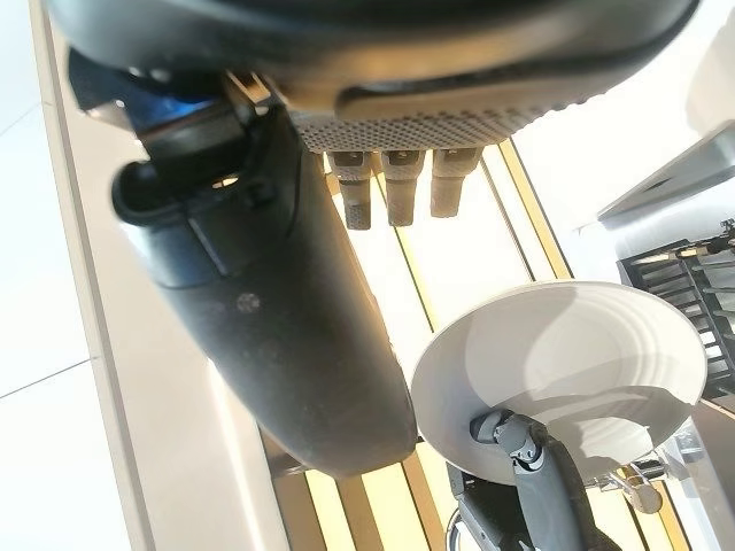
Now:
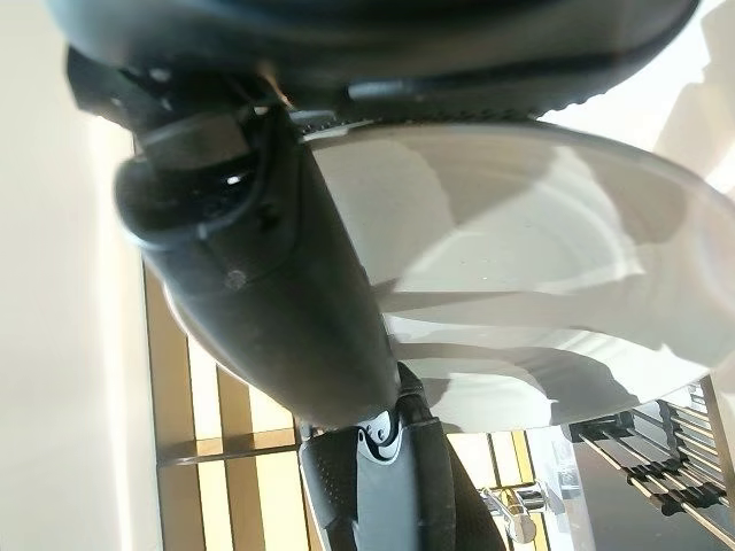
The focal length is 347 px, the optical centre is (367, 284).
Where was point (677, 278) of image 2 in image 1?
out of view
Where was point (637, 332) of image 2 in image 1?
out of view
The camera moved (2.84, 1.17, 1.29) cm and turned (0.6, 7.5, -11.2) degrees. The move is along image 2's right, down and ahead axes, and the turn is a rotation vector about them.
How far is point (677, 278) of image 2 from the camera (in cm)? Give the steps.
Same point in image 1: out of view, so can't triangulate
Estimated depth ≈ 12.1 cm
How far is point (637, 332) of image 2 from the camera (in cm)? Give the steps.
Same point in image 1: out of view, so can't triangulate
Estimated depth ≈ 14.5 cm
